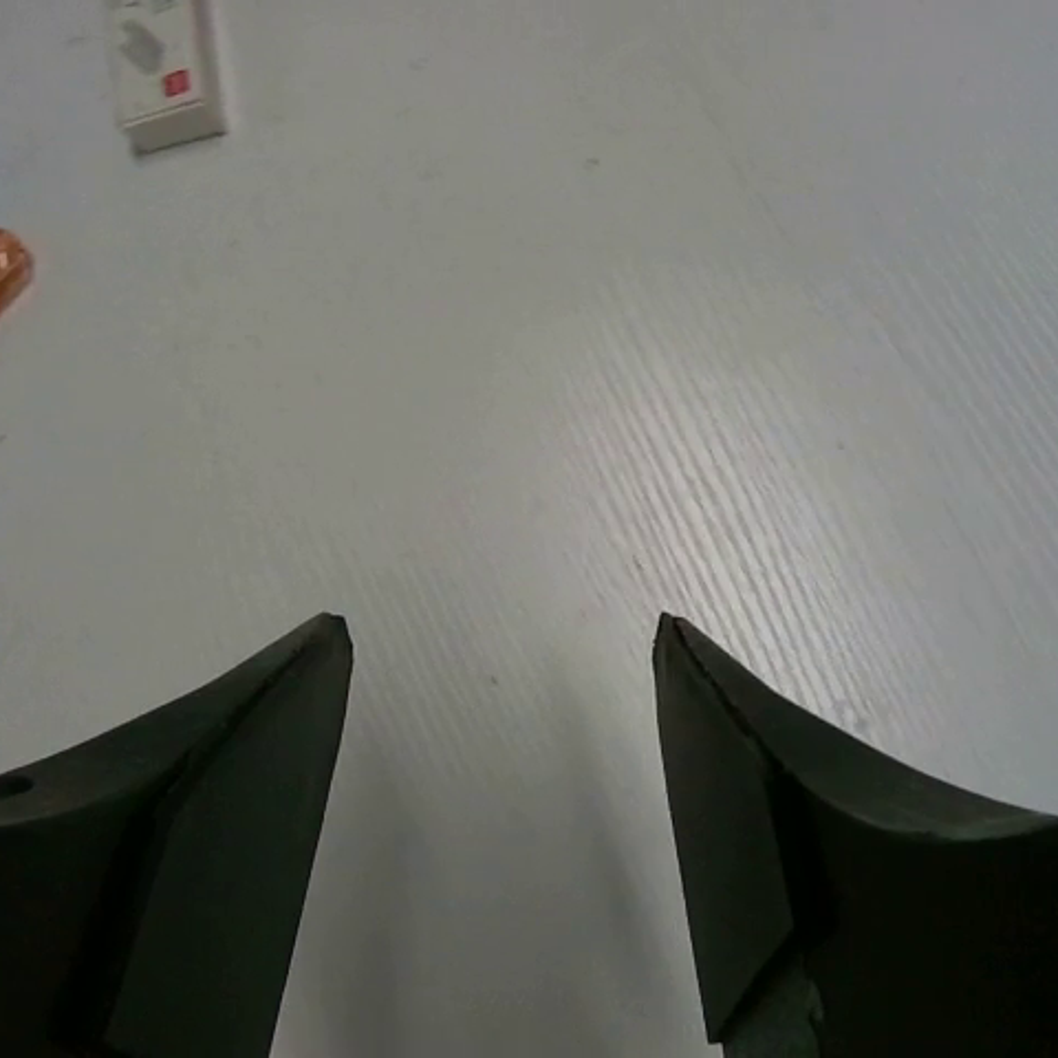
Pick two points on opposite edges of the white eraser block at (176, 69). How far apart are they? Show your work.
True size: about 3.2 cm
Edge pixels: (114, 77), (217, 65)
Size in pixels = sqrt((217 - 114)^2 + (77 - 65)^2) = 104 px
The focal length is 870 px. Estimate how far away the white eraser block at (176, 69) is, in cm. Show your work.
Distance = focal length * true size / size in pixels = 870 * 3.2 / 104 = 26.8 cm
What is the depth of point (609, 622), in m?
0.245
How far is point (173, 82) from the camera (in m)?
0.273
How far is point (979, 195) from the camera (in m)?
0.260
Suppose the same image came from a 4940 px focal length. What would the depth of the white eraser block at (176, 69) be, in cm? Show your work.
Distance = focal length * true size / size in pixels = 4940 * 3.2 / 104 = 152.0 cm
